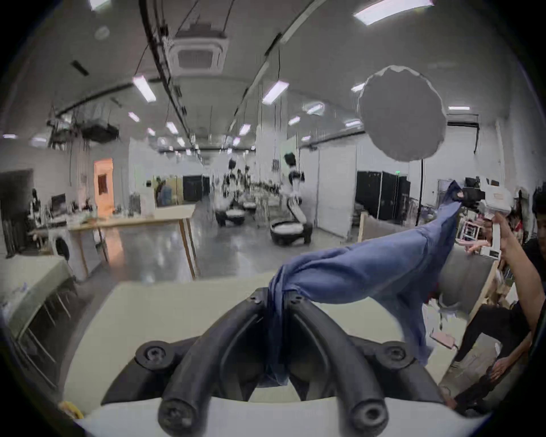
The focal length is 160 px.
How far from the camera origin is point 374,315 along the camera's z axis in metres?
0.624

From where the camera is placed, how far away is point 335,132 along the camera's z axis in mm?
8059

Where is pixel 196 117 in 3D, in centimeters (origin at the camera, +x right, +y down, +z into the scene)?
(-413.0, -549.0, 702.6)

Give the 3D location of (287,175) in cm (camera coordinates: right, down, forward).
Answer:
(23.1, -70.1, 255.5)

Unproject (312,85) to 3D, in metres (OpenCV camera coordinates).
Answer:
(1.564, -5.303, 4.888)

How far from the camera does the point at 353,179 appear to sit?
8.587 feet

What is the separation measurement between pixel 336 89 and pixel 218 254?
7235 millimetres

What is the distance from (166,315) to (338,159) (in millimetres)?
3343

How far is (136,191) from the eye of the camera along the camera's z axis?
502.0 cm

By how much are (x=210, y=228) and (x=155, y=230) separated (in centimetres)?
151.1

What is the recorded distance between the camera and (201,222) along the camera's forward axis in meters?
4.241

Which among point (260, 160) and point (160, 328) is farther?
point (260, 160)

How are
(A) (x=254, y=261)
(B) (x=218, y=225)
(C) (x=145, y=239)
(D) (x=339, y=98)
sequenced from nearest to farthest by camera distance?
(A) (x=254, y=261), (C) (x=145, y=239), (B) (x=218, y=225), (D) (x=339, y=98)

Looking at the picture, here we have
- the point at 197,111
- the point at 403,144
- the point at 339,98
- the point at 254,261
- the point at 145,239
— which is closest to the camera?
the point at 403,144

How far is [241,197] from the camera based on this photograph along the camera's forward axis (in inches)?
199.59

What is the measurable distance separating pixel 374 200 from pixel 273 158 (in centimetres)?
375.1

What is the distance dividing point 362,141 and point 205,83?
7.469m

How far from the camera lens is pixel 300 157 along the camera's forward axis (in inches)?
160.10

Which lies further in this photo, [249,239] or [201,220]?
[201,220]

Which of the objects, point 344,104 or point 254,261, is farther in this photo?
point 344,104

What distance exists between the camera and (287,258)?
7.650ft

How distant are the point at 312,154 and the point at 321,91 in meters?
4.287

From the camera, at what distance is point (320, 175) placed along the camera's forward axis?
3.392 m
